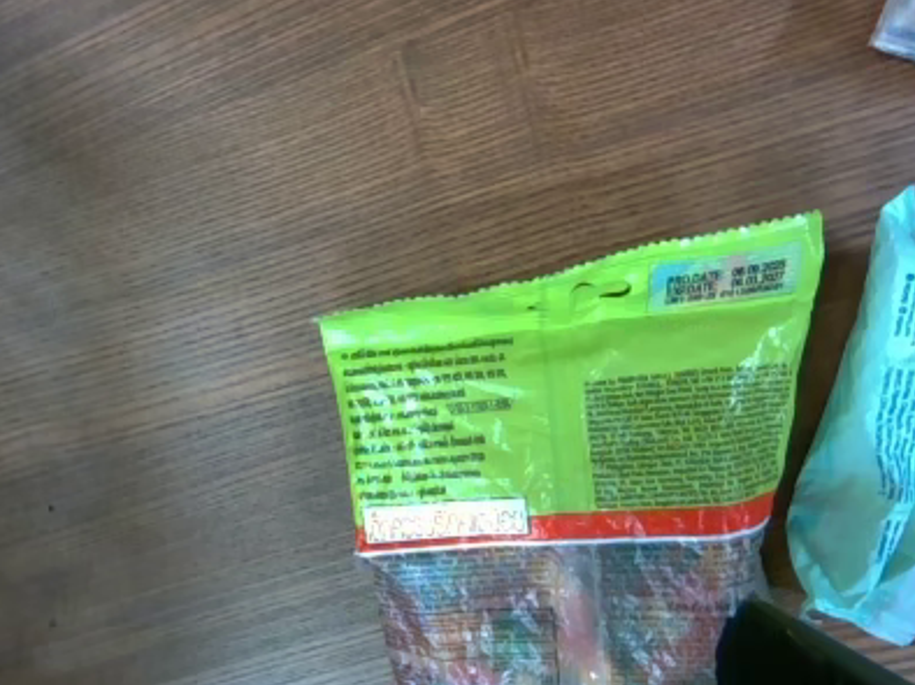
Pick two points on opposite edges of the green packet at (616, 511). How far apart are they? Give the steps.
Real size ~ 12.3 cm
Edges: (358, 550), (774, 488)
Size in the image = sqrt((774 - 358)**2 + (550 - 488)**2) = 421 px
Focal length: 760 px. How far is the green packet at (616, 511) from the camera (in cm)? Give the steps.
Depth = focal length * real size / size in the image = 760 * 12.3 / 421 = 22.2 cm
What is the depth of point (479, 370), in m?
0.22
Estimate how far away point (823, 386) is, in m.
0.24
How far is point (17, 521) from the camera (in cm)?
27.8
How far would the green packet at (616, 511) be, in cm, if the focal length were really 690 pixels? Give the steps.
Depth = focal length * real size / size in the image = 690 * 12.3 / 421 = 20.2 cm
